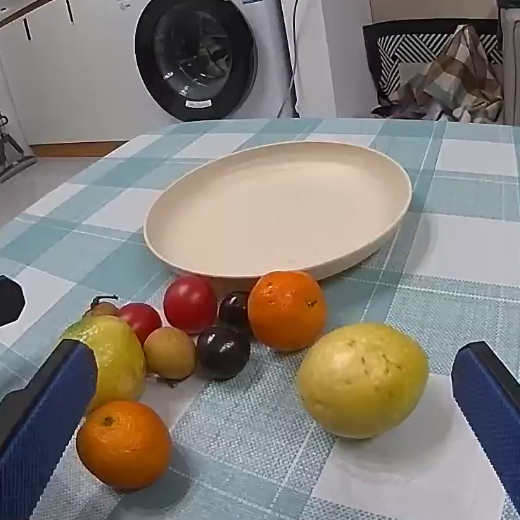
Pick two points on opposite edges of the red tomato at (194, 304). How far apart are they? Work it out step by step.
Actual size ≈ 3.0 cm
Edge pixels: (163, 304), (217, 304)
Size in pixels = 217 − 163 = 54 px
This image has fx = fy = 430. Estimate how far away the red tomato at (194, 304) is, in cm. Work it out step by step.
Distance from the camera = focal length × actual size / size in pixels = 430 × 3.0 / 54 = 23.9 cm
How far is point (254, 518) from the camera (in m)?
0.14
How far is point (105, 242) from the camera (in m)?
0.35
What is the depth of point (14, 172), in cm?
212.2
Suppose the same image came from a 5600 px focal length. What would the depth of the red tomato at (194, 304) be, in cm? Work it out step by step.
Distance from the camera = focal length × actual size / size in pixels = 5600 × 3.0 / 54 = 311.1 cm
